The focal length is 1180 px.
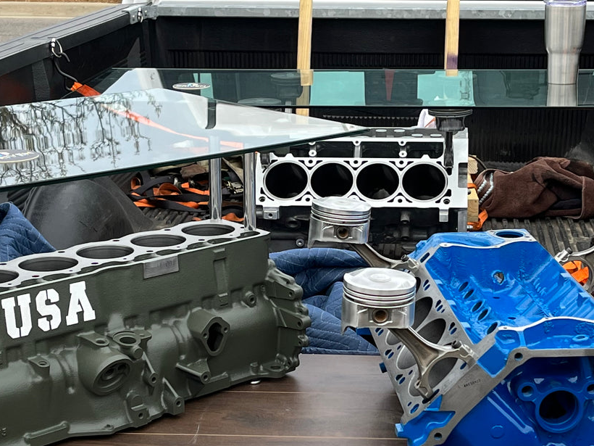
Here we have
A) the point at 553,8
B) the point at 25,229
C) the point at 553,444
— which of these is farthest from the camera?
the point at 553,8

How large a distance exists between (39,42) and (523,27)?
208 cm

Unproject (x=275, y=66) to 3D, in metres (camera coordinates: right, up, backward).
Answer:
(-0.09, 0.69, -5.21)

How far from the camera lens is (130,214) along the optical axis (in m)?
4.28

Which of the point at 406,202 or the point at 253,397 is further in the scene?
the point at 406,202

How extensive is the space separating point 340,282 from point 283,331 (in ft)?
2.58

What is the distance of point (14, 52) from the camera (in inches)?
147

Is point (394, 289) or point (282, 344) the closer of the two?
point (394, 289)

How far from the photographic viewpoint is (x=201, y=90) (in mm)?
4064

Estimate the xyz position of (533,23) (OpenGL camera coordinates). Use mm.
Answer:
(983, 827, -4930)

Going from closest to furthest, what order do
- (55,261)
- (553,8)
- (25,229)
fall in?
(55,261)
(25,229)
(553,8)

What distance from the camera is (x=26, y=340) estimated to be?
8.31ft

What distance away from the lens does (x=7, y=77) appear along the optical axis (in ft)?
12.1

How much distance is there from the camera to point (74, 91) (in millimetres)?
4207

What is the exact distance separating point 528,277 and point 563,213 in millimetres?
1924

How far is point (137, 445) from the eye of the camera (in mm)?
2606

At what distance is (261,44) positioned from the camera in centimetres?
516

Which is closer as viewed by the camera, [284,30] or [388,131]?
[388,131]

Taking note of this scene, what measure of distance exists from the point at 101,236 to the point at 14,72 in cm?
59

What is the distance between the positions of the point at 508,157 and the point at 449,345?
279cm

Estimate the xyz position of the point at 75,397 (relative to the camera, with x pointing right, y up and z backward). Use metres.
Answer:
(-0.49, -0.38, -2.60)

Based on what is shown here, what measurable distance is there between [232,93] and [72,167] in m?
1.76

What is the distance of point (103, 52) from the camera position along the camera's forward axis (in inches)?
182
